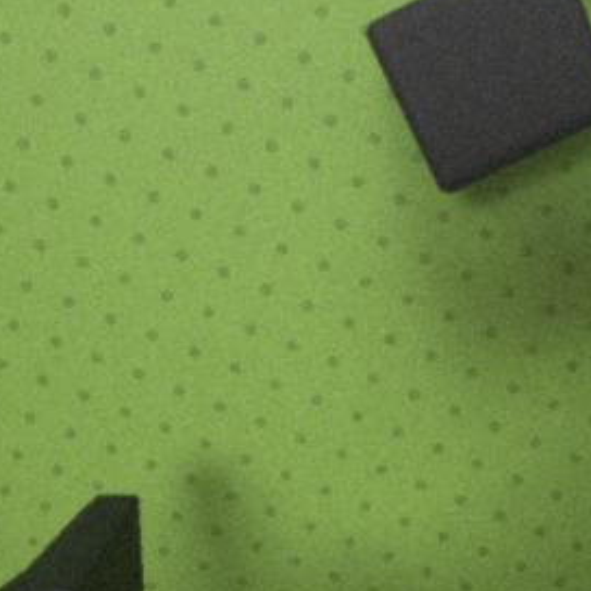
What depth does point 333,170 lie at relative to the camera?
0.153 meters

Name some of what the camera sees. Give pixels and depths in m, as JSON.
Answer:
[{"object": "charger", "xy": [505, 61], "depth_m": 0.122}]

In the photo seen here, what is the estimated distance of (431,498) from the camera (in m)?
0.166

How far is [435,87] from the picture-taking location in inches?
4.91

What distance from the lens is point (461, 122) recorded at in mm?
125

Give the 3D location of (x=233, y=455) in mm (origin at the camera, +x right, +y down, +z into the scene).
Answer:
(-11, 30, 169)

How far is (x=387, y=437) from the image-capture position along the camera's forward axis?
164 millimetres

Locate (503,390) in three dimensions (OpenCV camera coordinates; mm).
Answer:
(39, 17, 159)

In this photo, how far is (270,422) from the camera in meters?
0.166

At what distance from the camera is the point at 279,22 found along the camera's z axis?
14.8 centimetres

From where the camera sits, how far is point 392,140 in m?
0.151
